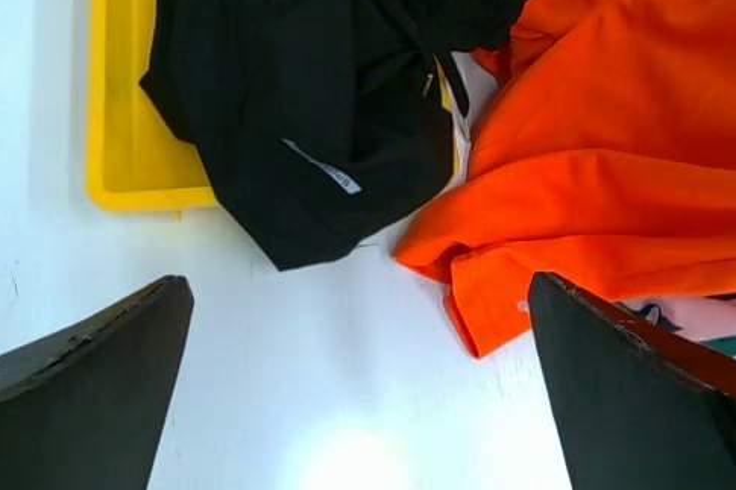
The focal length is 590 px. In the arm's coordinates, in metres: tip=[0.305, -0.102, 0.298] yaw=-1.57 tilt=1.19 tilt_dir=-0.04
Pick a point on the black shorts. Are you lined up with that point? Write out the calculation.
Black shorts: at (314, 135)
Where the gripper would land if it went straight down: (319, 355)
Offset right in the picture ~ -0.009 m
Offset up in the picture ~ 0.117 m
Picture right, in the arm's axes = (cos(yaw), sin(yaw)) = (cos(-1.57), sin(-1.57)) = (0.001, -1.000)
Picture up, in the arm's axes = (-sin(yaw), cos(yaw)) = (1.000, 0.001)
Move = offset right * picture right + offset up * picture up = -0.009 * (0.001, -1.000) + 0.117 * (1.000, 0.001) = (0.117, 0.009) m
New position = tip + move = (0.305, -0.102) + (0.117, 0.009) = (0.422, -0.093) m
Length of the move = sqrt(0.117**2 + 0.009**2) = 0.117 m
Lined up (within 0.02 m)? 0.117 >= 0.02, so no
